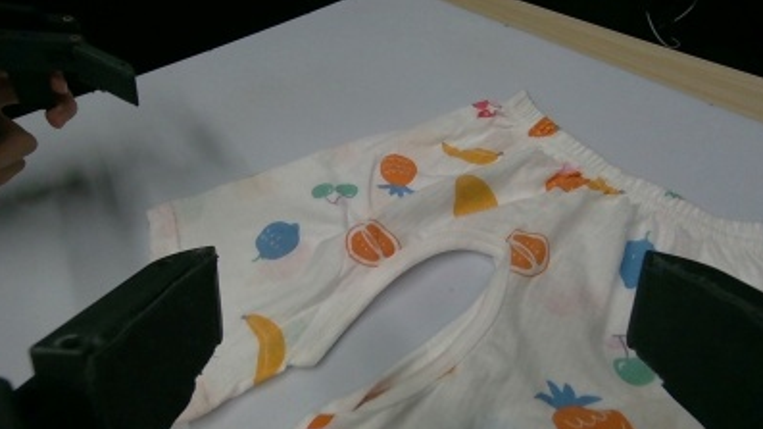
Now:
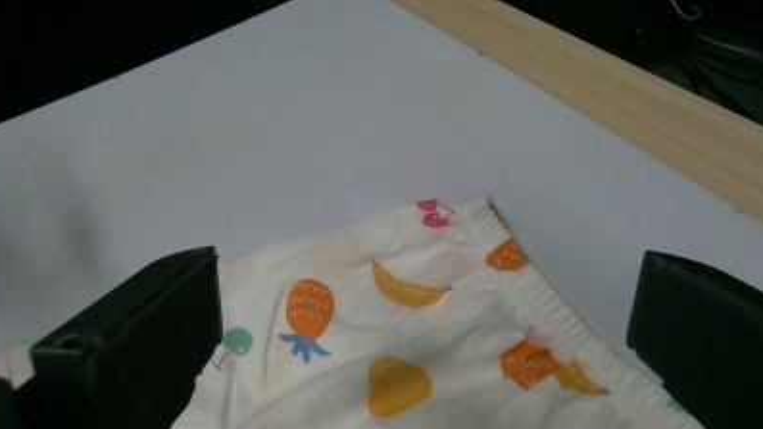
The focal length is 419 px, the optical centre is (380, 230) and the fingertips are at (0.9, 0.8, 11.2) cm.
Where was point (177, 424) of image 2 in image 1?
[311, 233]
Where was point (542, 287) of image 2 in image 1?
[571, 141]
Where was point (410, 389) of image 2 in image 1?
[481, 203]
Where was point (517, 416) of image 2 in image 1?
[562, 204]
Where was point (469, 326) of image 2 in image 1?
[521, 166]
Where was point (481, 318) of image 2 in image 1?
[529, 162]
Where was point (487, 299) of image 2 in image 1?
[531, 151]
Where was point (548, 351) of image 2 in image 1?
[580, 174]
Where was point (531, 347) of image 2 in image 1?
[567, 172]
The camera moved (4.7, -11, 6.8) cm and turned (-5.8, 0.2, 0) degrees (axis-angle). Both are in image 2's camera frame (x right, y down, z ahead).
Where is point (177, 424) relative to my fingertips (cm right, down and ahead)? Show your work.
In image 1: (311, 233)
Lens distortion: small
With the camera's turn undone = (311, 233) rotated by (5.8, -0.2, 0) degrees = (309, 190)
Shift in y = 190 - 424 = -234 px
Pixels from centre = 190 - 230 = -40 px
Depth = (focal length * move down - pixels from centre * move ahead) / shift = (419 * (-11) - (-40) * 6.8) / (-234) = (-4609 - (-272)) / (-234) = -4337 / (-234) = 18.5 cm
Right of the camera: about -9.1 cm
Down from the camera: about 8.7 cm
Offset = (right, down, depth) - fingertips = (-9.1, 8.7, 18.5) - (0.9, 0.8, 11.2) = (-10.0, 7.9, 7.3) cm
If I closed now, would that point be between the fingertips? no
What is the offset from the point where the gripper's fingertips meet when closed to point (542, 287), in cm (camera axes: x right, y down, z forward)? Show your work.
In image 1: (571, 141)
Lens distortion: small
With the camera's turn undone = (571, 141) rotated by (5.8, -0.2, 0) degrees = (574, 96)
Shift in y = 96 - 287 = -191 px
Pixels from centre = 96 - 230 = -134 px
Depth = (focal length * move down - pixels from centre * move ahead) / shift = (419 * (-11) - (-134) * 6.8) / (-191) = (-4609 - (-911.2)) / (-191) = -3697.8 / (-191) = 19.4 cm
Right of the camera = (x - centre x) * depth / focal length = (542 - 380) * 19.4 / 419 = 7.5 cm
Down from the camera = (y - centre y) * depth / focal length = (287 - 230) * 19.4 / 419 = 2.6 cm
Offset = (right, down, depth) - fingertips = (7.5, 2.6, 19.4) - (0.9, 0.8, 11.2) = (6.6, 1.8, 8.2) cm
If I closed now, would that point be between the fingertips? no
